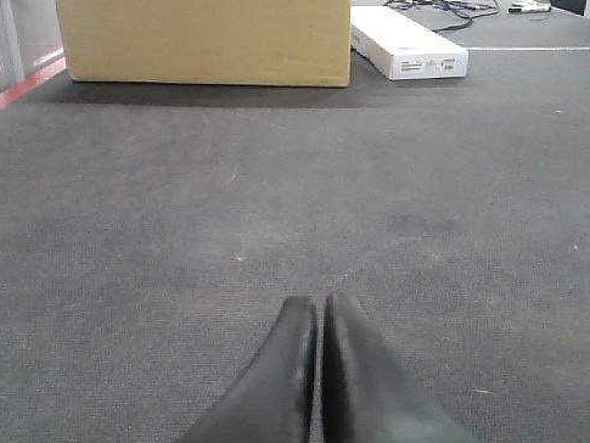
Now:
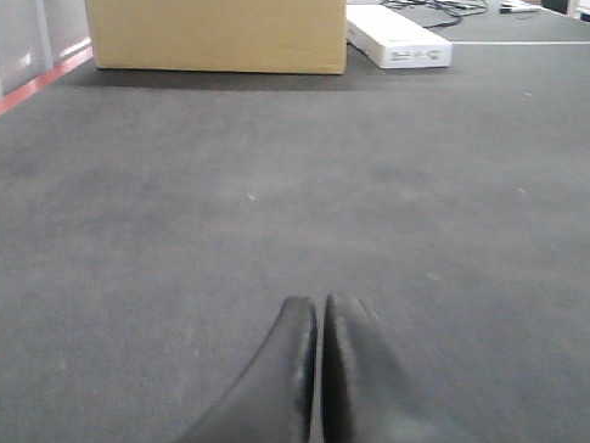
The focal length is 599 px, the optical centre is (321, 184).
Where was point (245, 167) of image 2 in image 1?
[233, 213]
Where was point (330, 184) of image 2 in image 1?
[337, 237]
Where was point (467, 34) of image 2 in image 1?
[481, 39]
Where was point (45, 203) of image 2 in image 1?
out of view
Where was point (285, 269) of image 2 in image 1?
hidden
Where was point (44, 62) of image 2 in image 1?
[14, 73]
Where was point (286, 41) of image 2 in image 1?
[284, 51]
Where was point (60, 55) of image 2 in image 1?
[33, 64]
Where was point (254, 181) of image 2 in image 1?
[244, 234]
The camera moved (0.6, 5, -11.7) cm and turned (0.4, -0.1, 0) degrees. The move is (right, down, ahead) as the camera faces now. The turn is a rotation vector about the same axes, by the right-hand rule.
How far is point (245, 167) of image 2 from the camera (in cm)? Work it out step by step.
In image 1: (233, 213)
Lens distortion: small
Corrected for the turn = (233, 213) rotated by (-0.4, 0.1, 0) degrees = (234, 217)
Disparity in y = 217 - 167 = 50 px
Pixels from centre = 217 - 184 = 33 px
Depth = (focal length * move down - pixels from centre * move ahead) / disparity = (599 * 5 - 33 * (-11.7)) / 50 = (2995 - (-386.1)) / 50 = 3381.1 / 50 = 67.6 cm
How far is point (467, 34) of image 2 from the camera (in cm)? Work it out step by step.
In image 1: (481, 39)
Lens distortion: small
Corrected for the turn = (481, 39) rotated by (-0.4, 0.1, 0) degrees = (482, 43)
Disparity in x = 482 - 467 = 15 px
Pixels from centre = 482 - 321 = 161 px
Depth = (focal length * move right - pixels from centre * move ahead) / disparity = (599 * 0.6 - 161 * (-11.7)) / 15 = (359.4 - (-1883.7)) / 15 = 2243.1 / 15 = 149.5 cm
